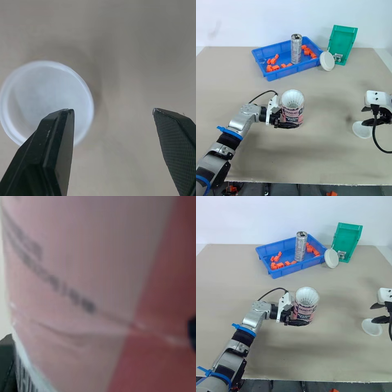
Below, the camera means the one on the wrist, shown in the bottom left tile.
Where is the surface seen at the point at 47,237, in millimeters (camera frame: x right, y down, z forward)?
(-10, -11, 55)

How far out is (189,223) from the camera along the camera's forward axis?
48 millimetres

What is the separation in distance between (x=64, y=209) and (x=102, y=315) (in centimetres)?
2.1

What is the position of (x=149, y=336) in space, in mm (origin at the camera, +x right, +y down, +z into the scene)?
(10, 8, 52)

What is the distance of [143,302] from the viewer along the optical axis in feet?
0.17

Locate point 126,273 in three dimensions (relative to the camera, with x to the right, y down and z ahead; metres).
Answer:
(0.005, -0.004, 0.052)

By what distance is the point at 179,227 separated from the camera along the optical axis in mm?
49

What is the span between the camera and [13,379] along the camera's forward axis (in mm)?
65

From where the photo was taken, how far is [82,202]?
0.05m

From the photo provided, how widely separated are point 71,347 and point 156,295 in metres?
0.02

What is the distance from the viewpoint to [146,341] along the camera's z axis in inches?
2.05

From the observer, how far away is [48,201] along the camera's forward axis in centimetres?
5.3

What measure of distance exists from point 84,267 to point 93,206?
0.036 feet

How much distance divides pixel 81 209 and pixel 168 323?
26 millimetres

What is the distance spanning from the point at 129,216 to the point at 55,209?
14mm

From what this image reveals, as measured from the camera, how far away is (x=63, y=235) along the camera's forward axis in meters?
0.05

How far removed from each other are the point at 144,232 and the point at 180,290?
0.01 meters

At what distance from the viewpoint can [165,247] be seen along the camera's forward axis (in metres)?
0.05
